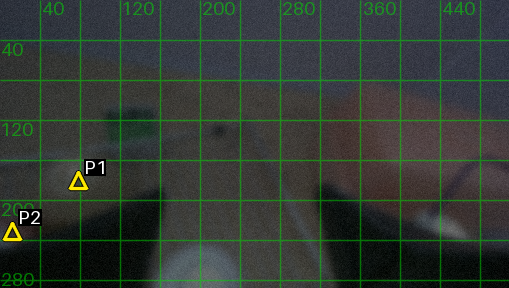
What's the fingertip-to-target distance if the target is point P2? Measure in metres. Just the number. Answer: 0.290
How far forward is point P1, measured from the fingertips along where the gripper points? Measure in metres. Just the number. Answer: 0.094
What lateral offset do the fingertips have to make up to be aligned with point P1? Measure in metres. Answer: 0.207 to the left
